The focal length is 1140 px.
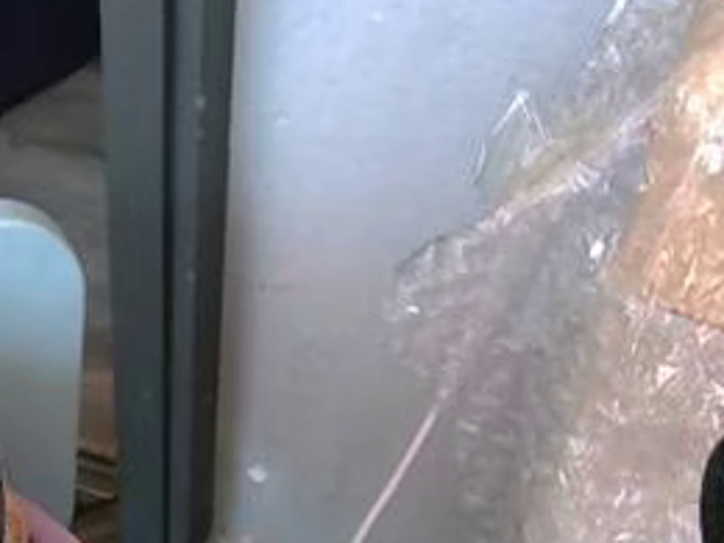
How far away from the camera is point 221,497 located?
38.65 inches

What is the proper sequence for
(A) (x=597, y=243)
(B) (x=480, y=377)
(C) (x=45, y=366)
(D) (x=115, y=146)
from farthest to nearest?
(D) (x=115, y=146) → (C) (x=45, y=366) → (B) (x=480, y=377) → (A) (x=597, y=243)

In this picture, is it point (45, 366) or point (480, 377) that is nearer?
point (480, 377)

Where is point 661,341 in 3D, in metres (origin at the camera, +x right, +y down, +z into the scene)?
(0.056, 0.014, 0.217)

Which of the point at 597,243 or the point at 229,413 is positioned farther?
the point at 229,413

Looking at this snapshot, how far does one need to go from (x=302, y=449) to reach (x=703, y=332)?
0.752 m

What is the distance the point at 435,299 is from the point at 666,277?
0.055 meters

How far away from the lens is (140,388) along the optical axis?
0.907 metres

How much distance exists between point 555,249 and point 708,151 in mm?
37

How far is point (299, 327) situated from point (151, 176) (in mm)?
169

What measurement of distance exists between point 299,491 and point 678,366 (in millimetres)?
771

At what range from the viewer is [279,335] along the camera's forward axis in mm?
909

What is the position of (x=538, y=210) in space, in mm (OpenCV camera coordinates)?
(35, -12, 231)

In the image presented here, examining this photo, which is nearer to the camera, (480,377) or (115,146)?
(480,377)

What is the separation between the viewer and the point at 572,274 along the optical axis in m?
0.230

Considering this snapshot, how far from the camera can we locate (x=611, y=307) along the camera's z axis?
0.223 metres

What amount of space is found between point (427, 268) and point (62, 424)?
1.011 ft

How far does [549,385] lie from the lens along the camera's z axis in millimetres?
241

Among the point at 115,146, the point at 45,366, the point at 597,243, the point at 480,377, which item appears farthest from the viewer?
the point at 115,146

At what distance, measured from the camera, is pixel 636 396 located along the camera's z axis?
22.2 cm

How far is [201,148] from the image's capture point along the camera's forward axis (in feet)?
2.734

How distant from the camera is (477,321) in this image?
0.251m

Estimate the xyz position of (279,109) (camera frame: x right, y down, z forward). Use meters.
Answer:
(-0.061, -0.116, 0.837)
